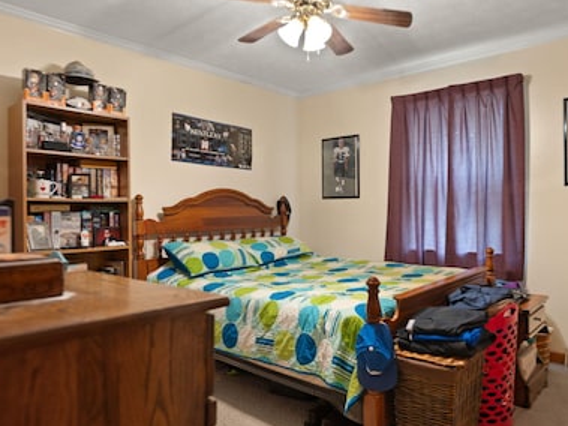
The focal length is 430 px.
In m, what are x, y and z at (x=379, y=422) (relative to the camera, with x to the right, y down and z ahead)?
(0.45, 0.96, 1.92)

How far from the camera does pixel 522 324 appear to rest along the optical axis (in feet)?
8.61

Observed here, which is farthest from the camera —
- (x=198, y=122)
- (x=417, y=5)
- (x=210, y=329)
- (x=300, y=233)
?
(x=300, y=233)

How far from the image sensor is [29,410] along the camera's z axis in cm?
81

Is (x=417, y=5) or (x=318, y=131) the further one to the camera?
(x=318, y=131)

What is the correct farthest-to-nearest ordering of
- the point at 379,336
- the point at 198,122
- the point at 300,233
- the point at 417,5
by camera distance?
1. the point at 300,233
2. the point at 198,122
3. the point at 417,5
4. the point at 379,336

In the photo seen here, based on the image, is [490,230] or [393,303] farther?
[490,230]

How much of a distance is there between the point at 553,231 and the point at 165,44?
3.59m

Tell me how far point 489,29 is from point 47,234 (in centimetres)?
359

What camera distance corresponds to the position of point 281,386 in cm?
291

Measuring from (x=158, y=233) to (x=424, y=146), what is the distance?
2526 millimetres

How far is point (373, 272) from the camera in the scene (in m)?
3.48

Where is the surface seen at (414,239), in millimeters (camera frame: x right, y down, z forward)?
(1263, 253, 4010)

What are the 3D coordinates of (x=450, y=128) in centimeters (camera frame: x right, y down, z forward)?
(152, -76, 377)

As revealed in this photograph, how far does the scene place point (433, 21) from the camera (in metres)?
3.19

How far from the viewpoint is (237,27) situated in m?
3.48

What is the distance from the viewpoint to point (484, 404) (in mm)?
2220

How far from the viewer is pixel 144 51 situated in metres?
3.94

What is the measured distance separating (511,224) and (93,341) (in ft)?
11.0

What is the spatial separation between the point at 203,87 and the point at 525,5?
2858mm

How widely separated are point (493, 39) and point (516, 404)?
2806 mm

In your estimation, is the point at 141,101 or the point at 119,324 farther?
the point at 141,101

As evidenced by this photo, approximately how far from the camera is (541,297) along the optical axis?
2.87m
